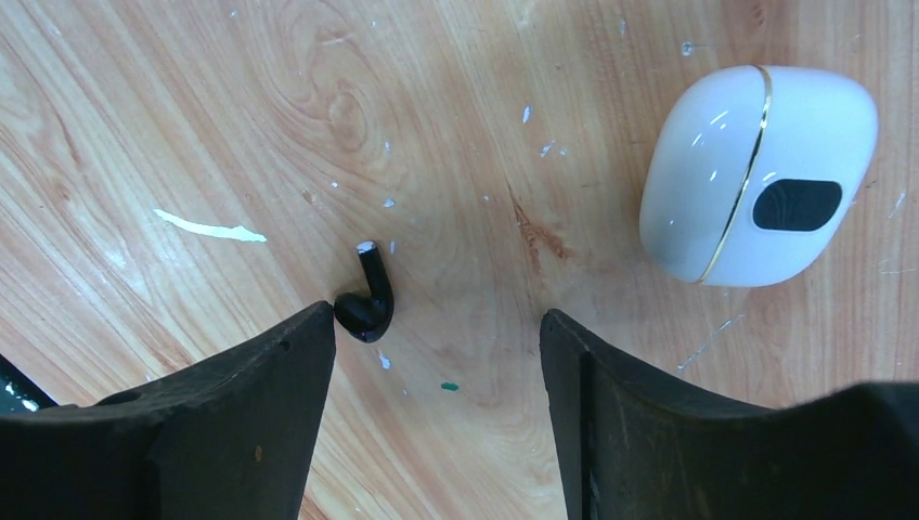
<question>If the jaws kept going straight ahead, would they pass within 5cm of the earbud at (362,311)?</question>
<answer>Yes</answer>
